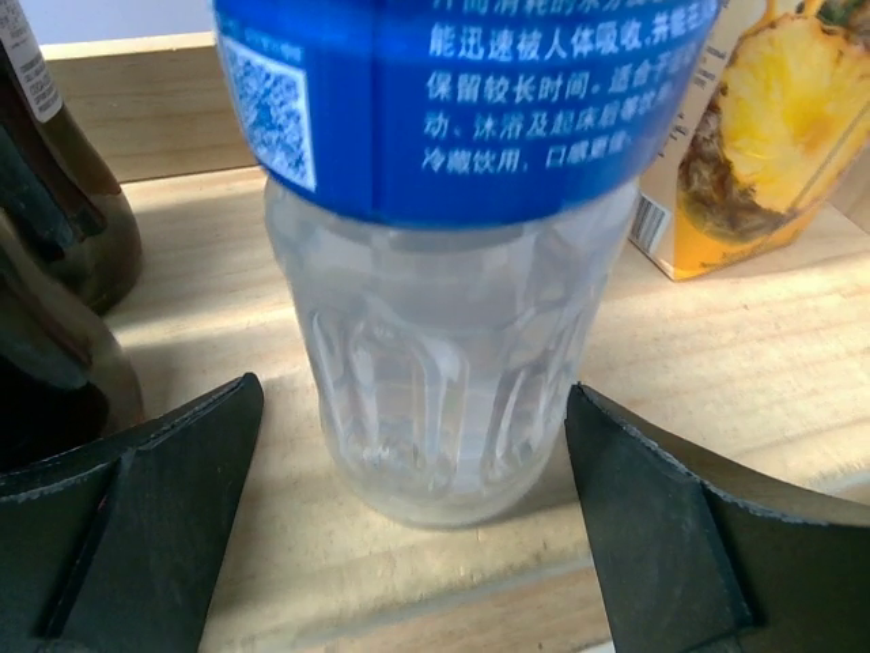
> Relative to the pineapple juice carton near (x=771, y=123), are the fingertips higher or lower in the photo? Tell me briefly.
In the photo, the fingertips appear lower than the pineapple juice carton near (x=771, y=123).
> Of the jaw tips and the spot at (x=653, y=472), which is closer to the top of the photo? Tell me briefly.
The jaw tips are closer to the top edge than the spot at (x=653, y=472).
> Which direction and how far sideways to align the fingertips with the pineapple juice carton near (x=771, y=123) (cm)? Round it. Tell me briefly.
For the pineapple juice carton: 10 cm right.
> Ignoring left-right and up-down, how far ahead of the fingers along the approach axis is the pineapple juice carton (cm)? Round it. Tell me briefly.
Looks like 6 cm.
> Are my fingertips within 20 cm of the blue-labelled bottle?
Yes
